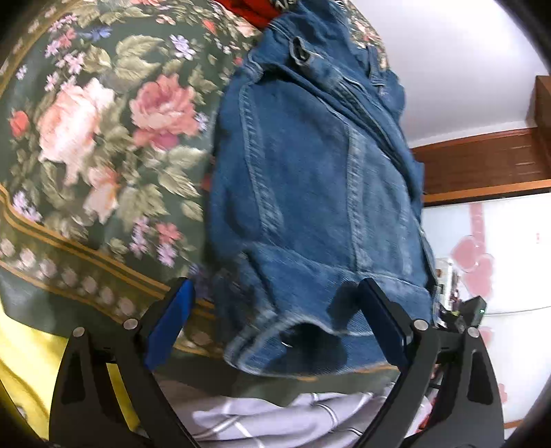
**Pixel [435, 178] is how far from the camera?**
165.8 centimeters

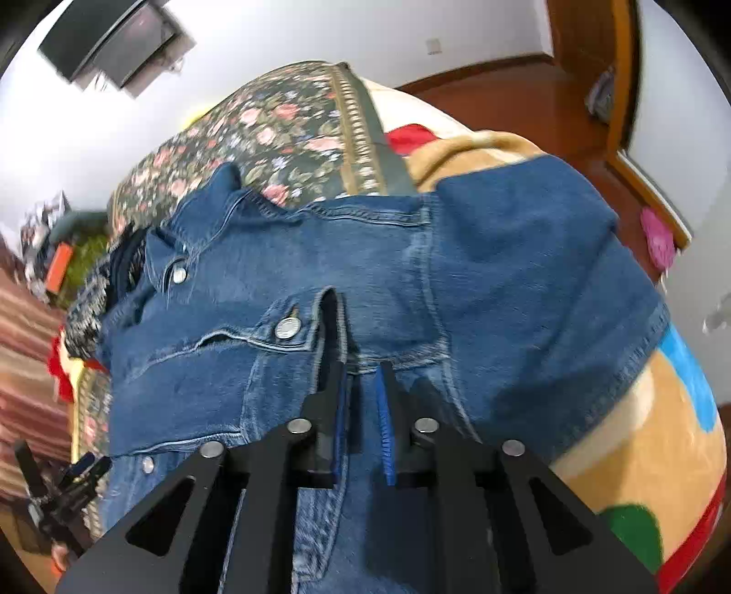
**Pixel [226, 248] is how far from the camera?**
26.1 centimeters

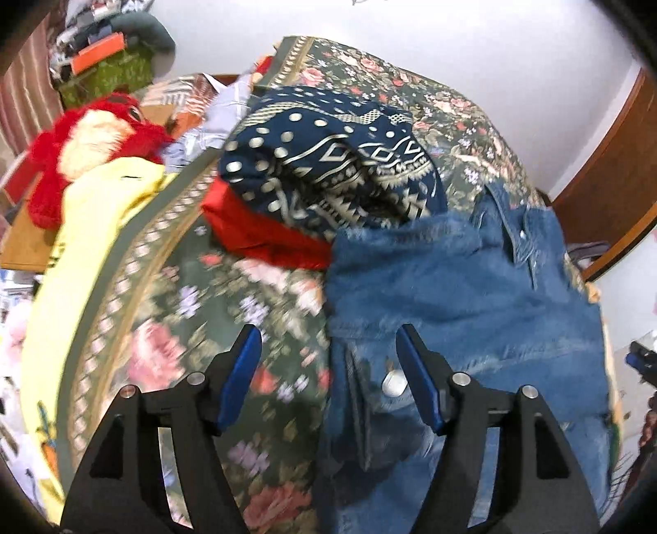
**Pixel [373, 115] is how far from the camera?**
23.8 centimeters

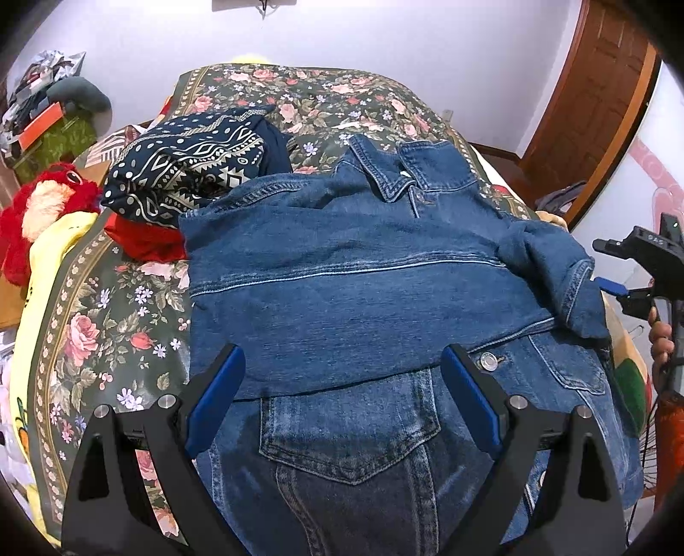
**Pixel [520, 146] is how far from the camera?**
167.1 centimeters

